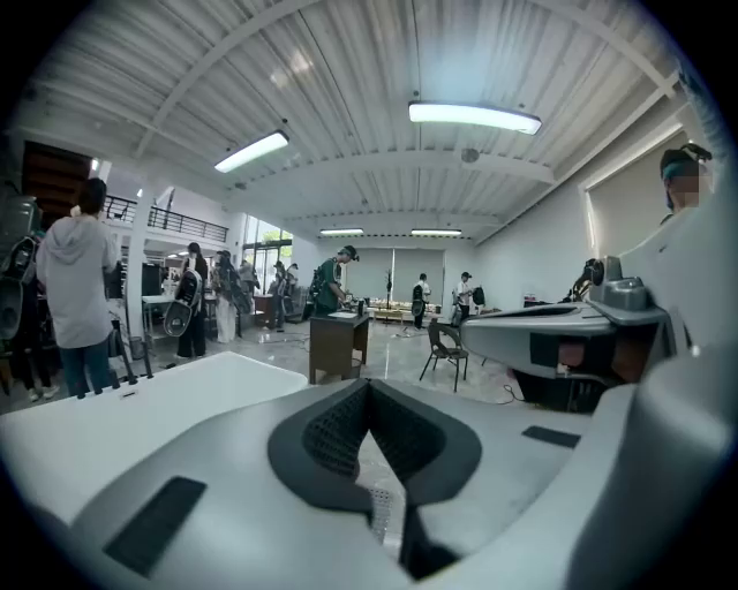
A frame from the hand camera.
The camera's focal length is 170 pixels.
Say which is nearer to the lens: pixel (x=352, y=169) or pixel (x=398, y=186).
=> It's pixel (x=352, y=169).
Tell me the distance from the viewpoint to pixel (x=379, y=187).
=> Its depth is about 2.82 m.
Pixel (x=431, y=176) and pixel (x=375, y=297): which of them is farther from the lens?
=> The more distant is pixel (x=375, y=297).
